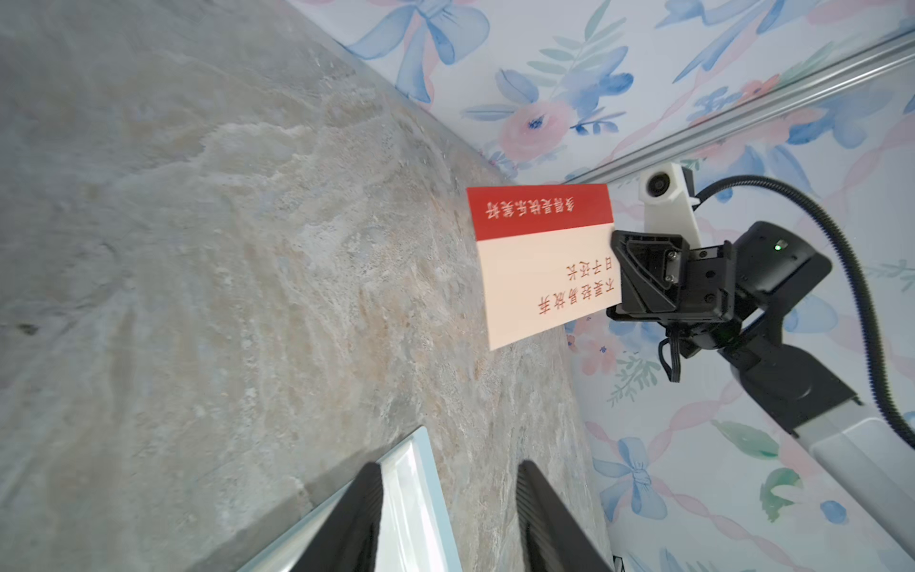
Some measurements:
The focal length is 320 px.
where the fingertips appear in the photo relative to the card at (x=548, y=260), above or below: below
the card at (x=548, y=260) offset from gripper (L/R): 2.6 inches right
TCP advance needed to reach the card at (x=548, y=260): 5.6 inches
